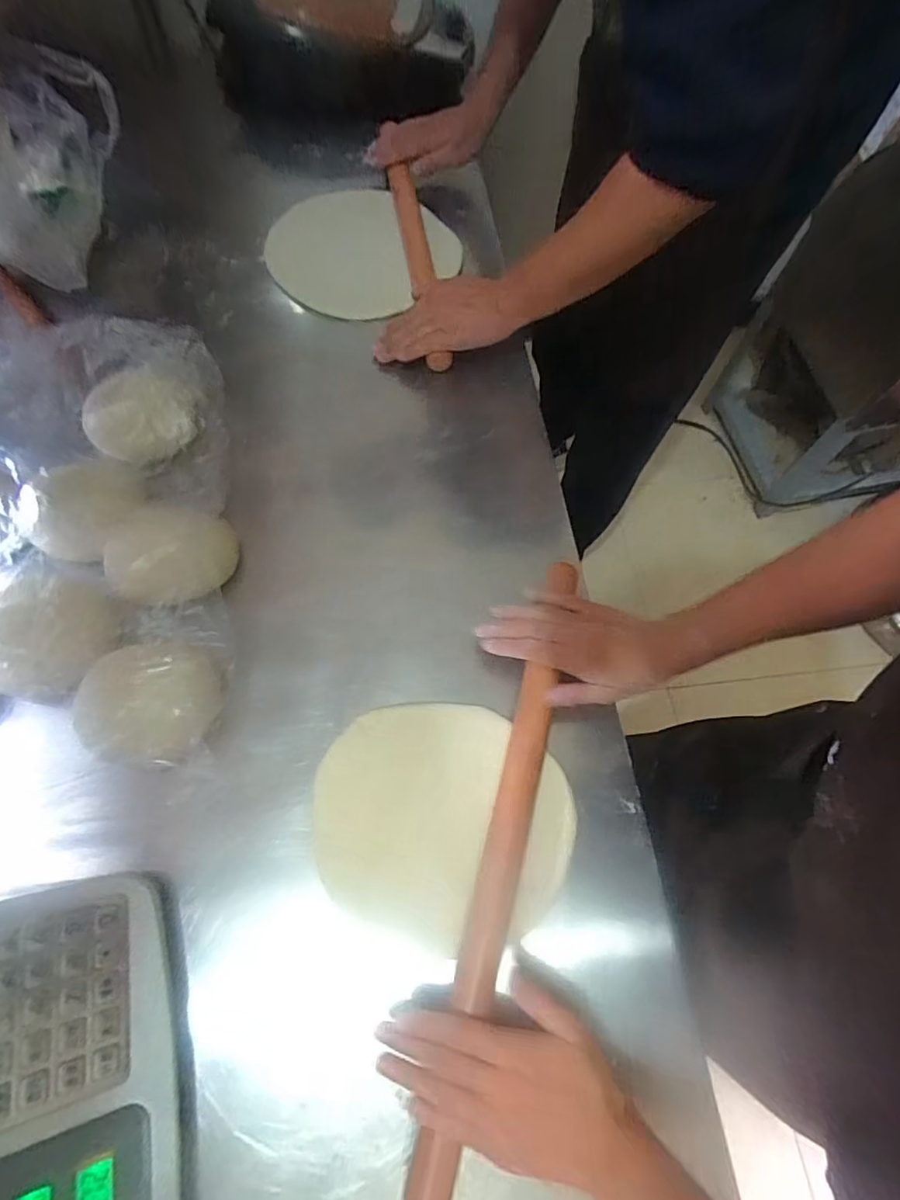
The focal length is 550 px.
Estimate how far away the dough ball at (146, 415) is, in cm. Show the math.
Opposite edges: (81, 415), (198, 415)
Actual size ~ 12.9 cm
Size in the image = 198 - 81 = 117 px
Distance from the camera = focal length * actual size / size in the image = 550 * 12.9 / 117 = 60.6 cm
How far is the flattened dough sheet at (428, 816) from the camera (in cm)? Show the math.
Opposite edges: (311, 830), (576, 830)
Actual size ~ 23.1 cm
Size in the image = 576 - 311 = 265 px
Distance from the camera = focal length * actual size / size in the image = 550 * 23.1 / 265 = 47.9 cm
